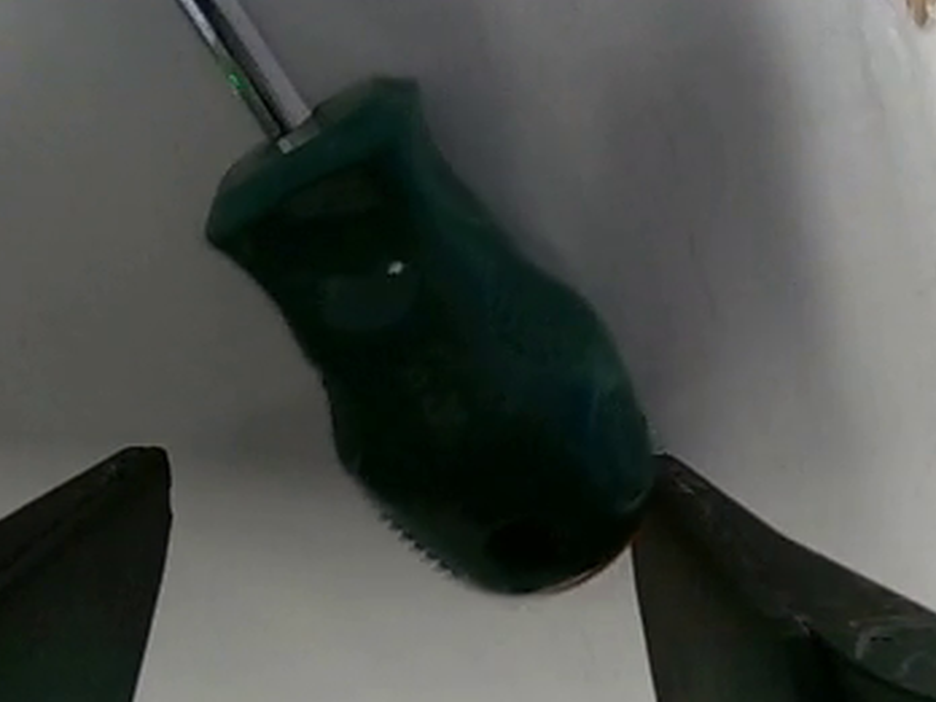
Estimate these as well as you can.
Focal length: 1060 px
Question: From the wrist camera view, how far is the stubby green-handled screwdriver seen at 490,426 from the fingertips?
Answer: 37 mm.

